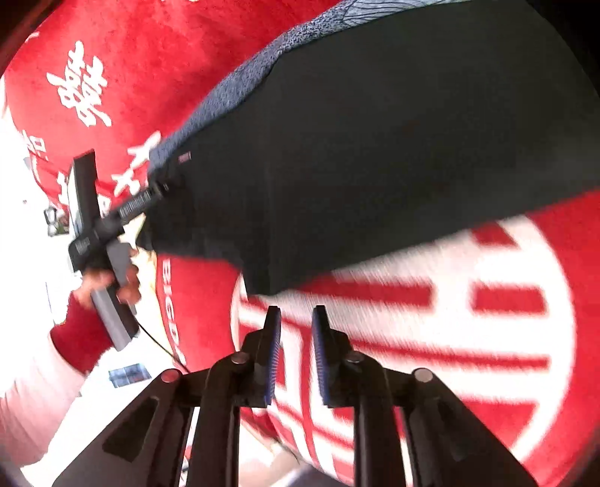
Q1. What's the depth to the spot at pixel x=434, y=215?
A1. Roughly 9.7 centimetres.

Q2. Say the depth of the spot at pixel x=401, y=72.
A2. Roughly 8.9 centimetres.

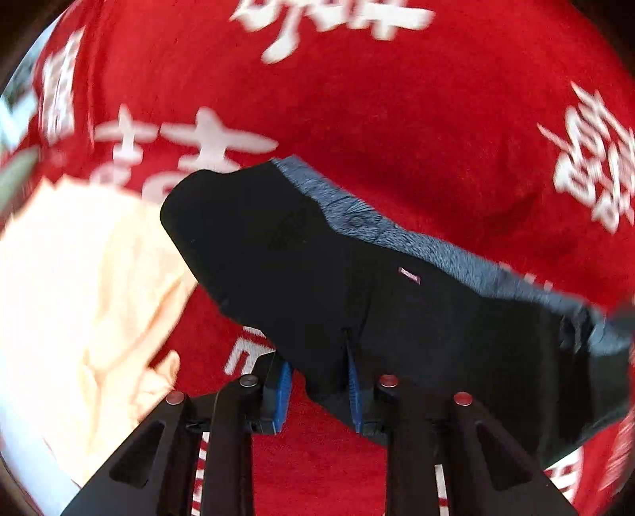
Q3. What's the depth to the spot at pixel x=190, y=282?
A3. Roughly 19.6 centimetres.

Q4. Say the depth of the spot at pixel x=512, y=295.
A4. Roughly 17.2 centimetres.

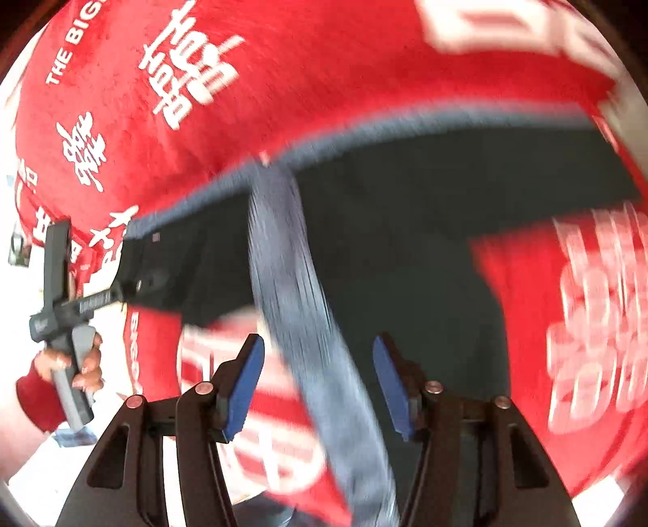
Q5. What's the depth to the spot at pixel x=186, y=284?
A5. Roughly 35.4 centimetres.

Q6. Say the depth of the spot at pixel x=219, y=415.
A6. Roughly 6.8 centimetres.

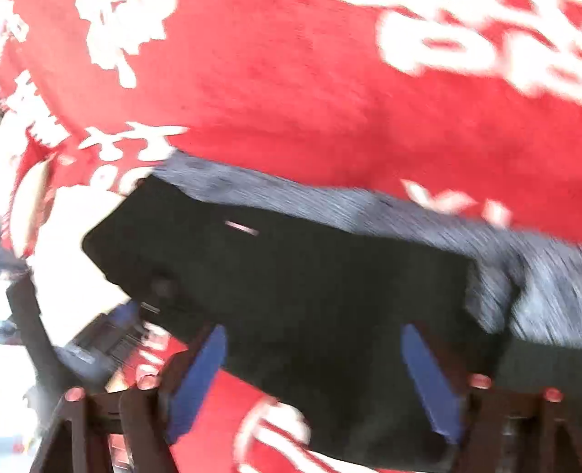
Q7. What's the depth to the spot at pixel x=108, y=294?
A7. Roughly 35.7 centimetres.

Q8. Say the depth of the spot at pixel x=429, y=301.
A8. Roughly 17.4 centimetres.

